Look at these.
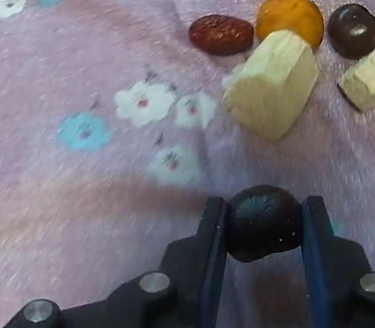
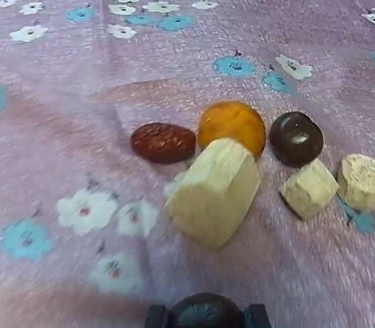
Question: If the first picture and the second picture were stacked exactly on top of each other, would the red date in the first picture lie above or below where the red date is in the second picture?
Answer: above

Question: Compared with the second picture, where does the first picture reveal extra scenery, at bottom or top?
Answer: bottom

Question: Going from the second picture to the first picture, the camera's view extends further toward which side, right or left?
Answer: left

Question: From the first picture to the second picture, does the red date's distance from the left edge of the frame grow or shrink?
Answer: shrink

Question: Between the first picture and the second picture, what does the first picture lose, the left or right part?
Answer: right

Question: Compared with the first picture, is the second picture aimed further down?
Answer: no

